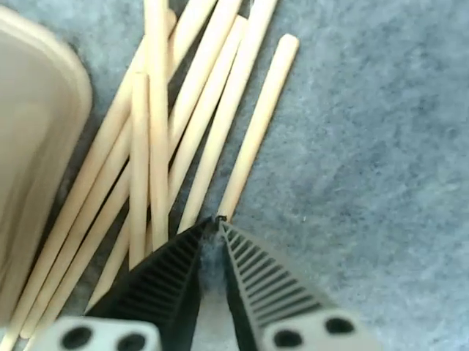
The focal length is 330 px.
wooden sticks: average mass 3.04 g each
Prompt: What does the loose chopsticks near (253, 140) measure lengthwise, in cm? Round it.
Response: 7

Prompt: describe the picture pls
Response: Black ribbed gripper fingers reach toward a loose pile of thin wooden sticks on a mottled grey surface, with part of a pale container at the left.

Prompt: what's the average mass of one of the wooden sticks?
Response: Each wooden stick averages 3.04 g.

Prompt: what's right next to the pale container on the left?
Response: a pile of thin wooden sticks

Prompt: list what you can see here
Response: wooden sticks, pale container edge, gripper fingers, grey surface

